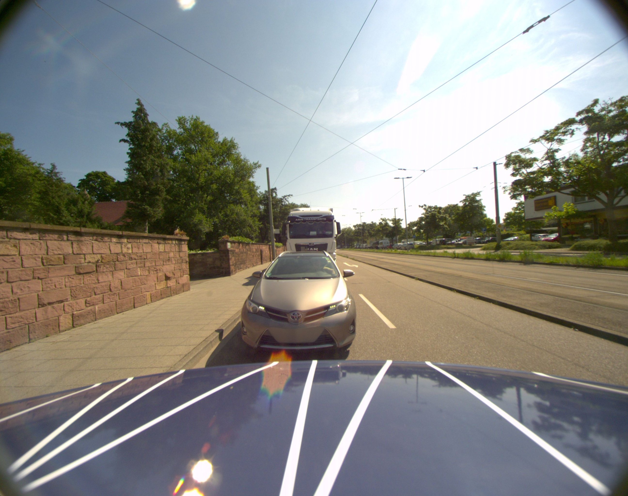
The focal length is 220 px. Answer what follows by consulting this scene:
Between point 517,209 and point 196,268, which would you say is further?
point 517,209

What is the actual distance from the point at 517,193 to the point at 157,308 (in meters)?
27.2

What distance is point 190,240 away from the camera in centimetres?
4272

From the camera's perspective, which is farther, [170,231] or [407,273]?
[170,231]

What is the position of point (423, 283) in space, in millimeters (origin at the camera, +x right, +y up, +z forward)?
(4419, -1348, 9031)

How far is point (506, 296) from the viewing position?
20.6ft

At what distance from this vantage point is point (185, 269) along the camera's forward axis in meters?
7.91

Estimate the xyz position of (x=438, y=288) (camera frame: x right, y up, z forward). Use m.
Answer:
(4.45, -1.39, 7.98)

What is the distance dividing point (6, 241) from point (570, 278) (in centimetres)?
1475

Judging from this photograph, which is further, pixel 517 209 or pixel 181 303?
pixel 517 209

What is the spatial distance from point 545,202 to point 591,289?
2950 cm

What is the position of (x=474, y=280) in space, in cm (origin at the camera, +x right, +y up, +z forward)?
(641, -120, 890)

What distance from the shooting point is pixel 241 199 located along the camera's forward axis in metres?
31.4

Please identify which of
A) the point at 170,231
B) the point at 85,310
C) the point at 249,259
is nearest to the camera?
the point at 85,310

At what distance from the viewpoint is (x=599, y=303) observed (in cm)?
514

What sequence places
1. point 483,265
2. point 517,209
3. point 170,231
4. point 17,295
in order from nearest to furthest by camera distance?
1. point 17,295
2. point 483,265
3. point 170,231
4. point 517,209

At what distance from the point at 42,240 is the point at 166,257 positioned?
3.15 meters

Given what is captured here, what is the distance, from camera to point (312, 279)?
493cm

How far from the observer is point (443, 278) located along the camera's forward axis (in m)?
9.69

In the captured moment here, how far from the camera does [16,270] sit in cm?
347

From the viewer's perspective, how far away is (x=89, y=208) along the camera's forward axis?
2046cm

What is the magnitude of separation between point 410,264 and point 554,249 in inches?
628

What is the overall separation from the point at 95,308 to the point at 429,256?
76.5 ft
